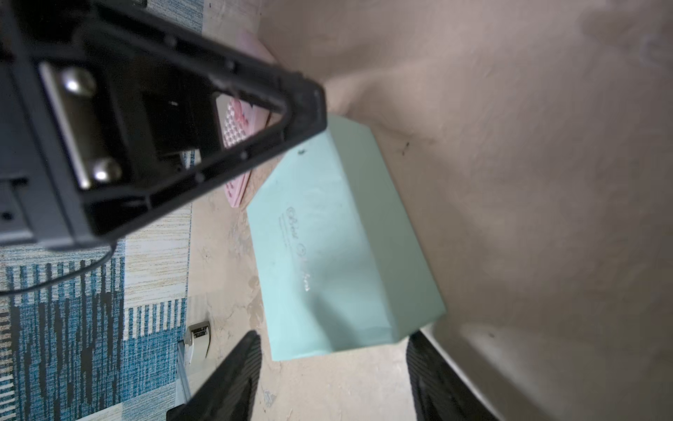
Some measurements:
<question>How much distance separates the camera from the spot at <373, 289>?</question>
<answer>8.3 centimeters</answer>
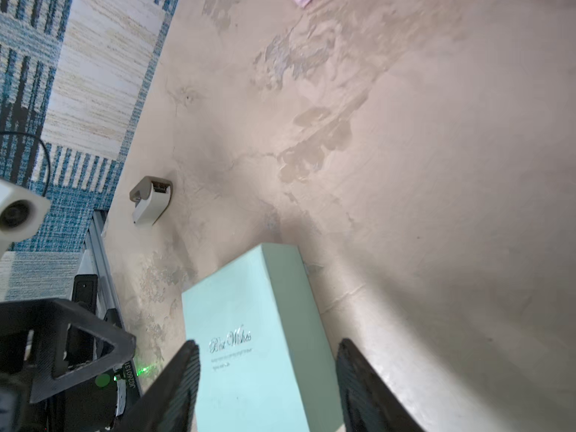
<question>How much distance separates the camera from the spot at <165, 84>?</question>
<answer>32.5 centimeters</answer>
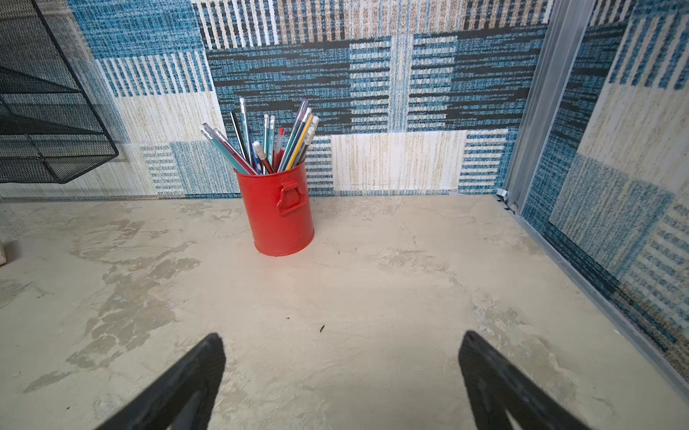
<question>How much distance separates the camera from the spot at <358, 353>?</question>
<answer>23.4 centimeters</answer>
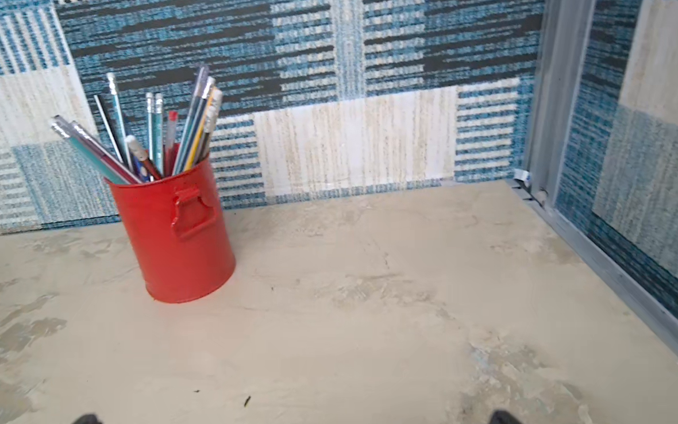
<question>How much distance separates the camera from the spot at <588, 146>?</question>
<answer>45.9 centimeters</answer>
